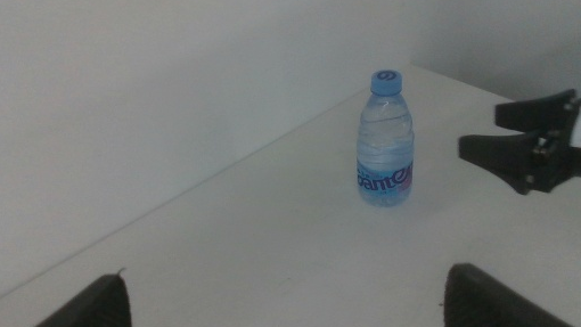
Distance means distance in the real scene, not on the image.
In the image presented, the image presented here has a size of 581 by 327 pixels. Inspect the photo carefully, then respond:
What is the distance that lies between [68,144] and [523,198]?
20.19 inches

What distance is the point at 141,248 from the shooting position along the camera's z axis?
0.622 meters

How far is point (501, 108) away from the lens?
0.516 m

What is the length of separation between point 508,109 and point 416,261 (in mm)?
179

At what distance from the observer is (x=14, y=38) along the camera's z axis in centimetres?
47.3

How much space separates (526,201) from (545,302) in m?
0.140

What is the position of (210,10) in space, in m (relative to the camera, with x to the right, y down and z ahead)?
(-0.092, -0.174, 0.591)

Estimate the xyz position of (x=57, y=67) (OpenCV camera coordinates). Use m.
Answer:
(-0.231, -0.095, 0.509)

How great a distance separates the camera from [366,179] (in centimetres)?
59.8

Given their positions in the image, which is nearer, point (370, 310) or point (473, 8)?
point (370, 310)

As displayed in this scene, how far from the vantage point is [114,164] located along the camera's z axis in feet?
1.971

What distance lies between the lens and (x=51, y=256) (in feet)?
1.978

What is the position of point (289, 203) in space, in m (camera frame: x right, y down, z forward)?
(-0.001, 0.050, 0.648)

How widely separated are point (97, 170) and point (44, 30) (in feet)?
0.553

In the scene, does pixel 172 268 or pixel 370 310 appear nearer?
pixel 370 310

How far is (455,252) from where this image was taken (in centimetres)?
55.3

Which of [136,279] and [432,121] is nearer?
[136,279]

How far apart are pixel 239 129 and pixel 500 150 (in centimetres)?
35.8

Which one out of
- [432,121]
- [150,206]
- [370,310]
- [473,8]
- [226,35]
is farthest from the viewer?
[473,8]

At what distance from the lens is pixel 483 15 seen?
0.917 metres

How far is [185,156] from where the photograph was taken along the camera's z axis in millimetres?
663

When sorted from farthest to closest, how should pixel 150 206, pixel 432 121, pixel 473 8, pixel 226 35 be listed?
pixel 473 8 > pixel 432 121 > pixel 150 206 > pixel 226 35

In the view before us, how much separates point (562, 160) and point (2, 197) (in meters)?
0.532
